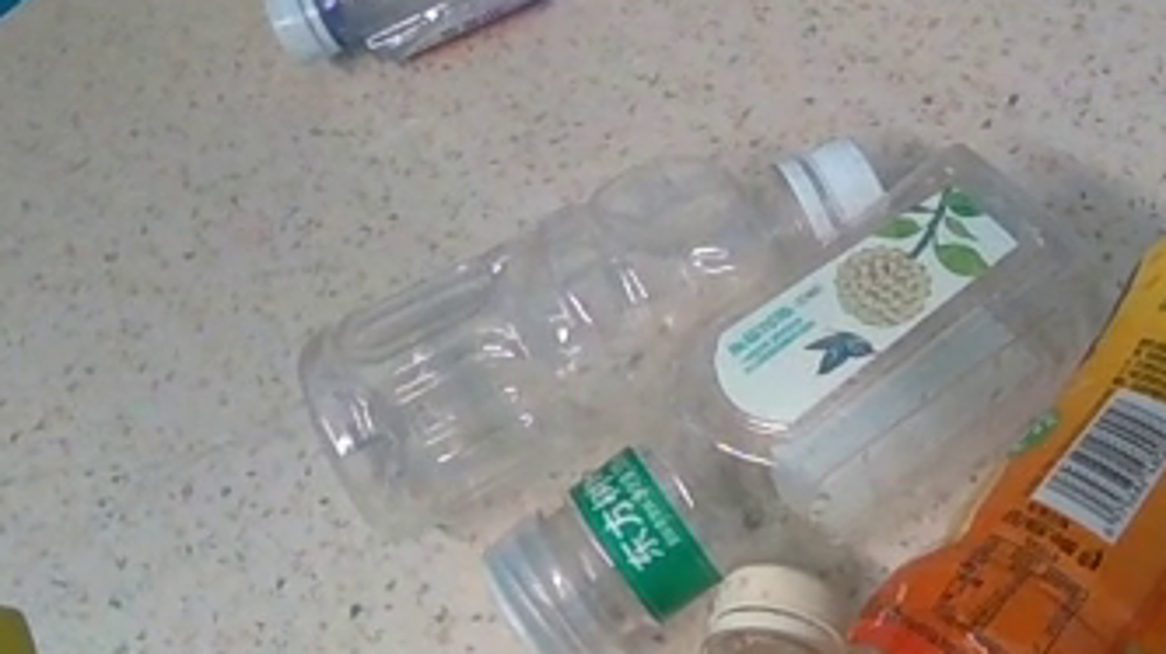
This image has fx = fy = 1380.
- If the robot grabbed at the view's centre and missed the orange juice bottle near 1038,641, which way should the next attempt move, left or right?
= right
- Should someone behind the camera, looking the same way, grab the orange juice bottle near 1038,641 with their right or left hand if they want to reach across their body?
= left
